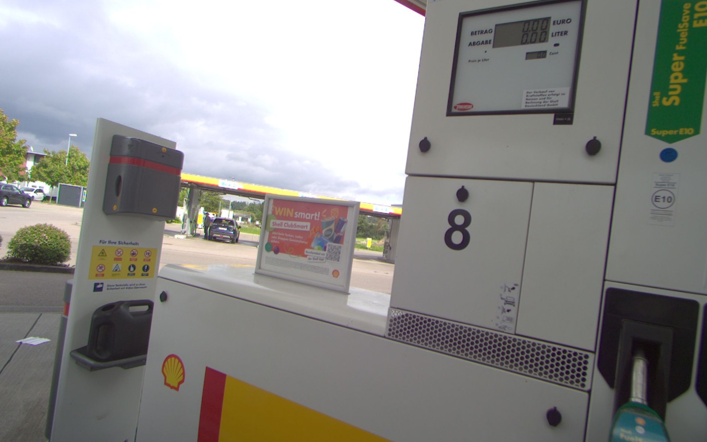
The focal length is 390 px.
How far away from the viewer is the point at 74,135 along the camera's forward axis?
47.3 m

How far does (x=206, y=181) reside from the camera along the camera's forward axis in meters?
23.5

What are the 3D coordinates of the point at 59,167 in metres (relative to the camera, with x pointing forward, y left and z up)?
(44.94, 33.38, 5.81)

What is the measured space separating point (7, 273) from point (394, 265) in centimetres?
2105

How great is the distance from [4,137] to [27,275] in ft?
116

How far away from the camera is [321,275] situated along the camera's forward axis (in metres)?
15.4

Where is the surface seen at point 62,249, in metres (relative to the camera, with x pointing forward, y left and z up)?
(8.23, 6.10, -0.59)

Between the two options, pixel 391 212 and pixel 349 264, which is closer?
pixel 349 264

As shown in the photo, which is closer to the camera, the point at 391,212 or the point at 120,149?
the point at 120,149

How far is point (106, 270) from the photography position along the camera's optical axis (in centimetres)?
1000

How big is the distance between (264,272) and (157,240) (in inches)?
482

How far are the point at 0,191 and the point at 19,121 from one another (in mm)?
10079

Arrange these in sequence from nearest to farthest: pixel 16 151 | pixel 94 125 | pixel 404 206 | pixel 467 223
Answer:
pixel 94 125, pixel 467 223, pixel 404 206, pixel 16 151

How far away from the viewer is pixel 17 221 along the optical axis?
19.3m

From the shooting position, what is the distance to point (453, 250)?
1026 inches

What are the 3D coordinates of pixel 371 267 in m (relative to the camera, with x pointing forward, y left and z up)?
(22.71, -1.06, -2.62)

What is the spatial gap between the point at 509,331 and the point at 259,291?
5690 millimetres

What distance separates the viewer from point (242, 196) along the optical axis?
26.8m

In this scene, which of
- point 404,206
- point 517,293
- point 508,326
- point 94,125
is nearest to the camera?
point 94,125

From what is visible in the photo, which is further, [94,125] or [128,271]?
[128,271]

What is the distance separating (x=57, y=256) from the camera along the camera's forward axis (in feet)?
26.8

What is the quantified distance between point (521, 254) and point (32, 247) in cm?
2683

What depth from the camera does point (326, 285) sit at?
1313 centimetres
